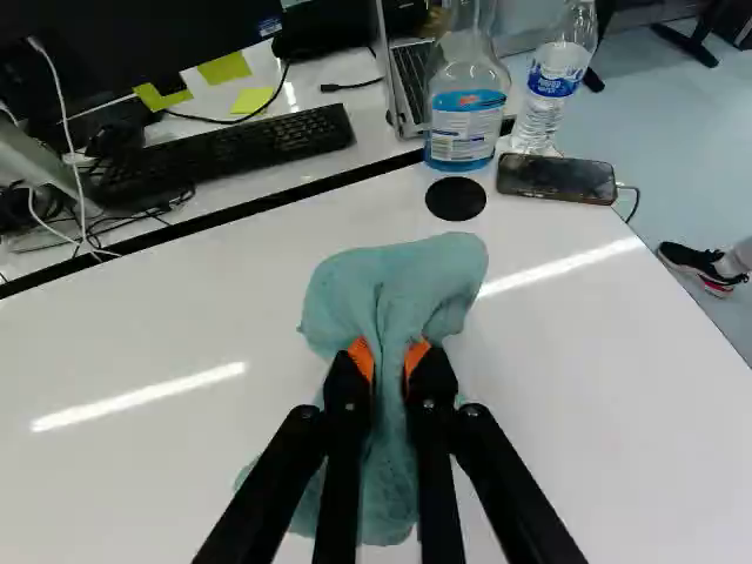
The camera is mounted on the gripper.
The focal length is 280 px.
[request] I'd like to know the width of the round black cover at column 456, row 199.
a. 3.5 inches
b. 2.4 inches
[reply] a
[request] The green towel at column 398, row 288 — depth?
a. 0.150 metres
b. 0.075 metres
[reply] a
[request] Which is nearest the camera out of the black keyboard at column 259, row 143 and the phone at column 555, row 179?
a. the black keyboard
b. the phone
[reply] b
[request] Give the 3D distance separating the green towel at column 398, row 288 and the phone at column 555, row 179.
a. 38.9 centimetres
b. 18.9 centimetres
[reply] a
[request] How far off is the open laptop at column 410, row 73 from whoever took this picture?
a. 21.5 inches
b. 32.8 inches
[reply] a
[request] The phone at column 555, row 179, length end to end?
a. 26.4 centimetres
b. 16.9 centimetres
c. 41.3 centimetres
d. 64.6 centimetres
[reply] b
